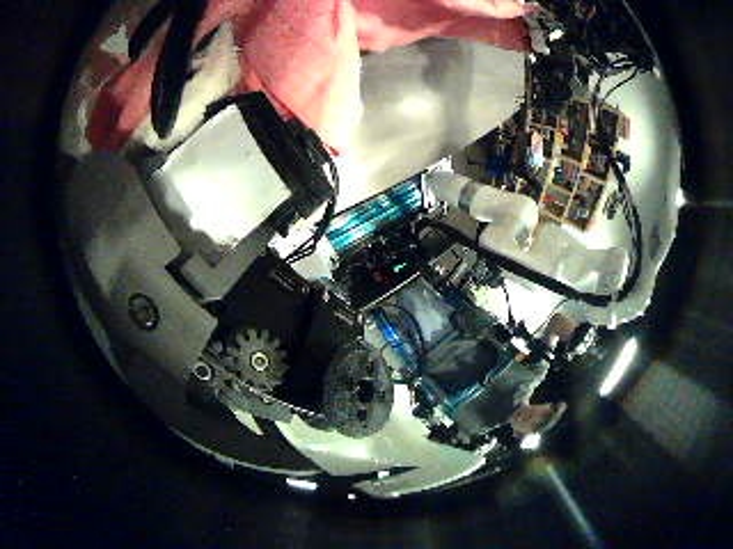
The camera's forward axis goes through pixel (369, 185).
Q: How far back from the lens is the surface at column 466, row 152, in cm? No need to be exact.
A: About 168 centimeters from the camera.
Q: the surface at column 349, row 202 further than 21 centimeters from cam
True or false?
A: True
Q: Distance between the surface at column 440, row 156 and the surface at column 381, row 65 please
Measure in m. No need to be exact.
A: Best guess: 0.25 meters.
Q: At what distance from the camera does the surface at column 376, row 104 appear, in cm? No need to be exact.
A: Roughly 28 centimeters from the viewpoint.
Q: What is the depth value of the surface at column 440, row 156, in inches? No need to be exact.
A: I'd say 16 inches.
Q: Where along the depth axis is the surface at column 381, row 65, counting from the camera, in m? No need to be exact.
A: Looks like 0.26 meters.
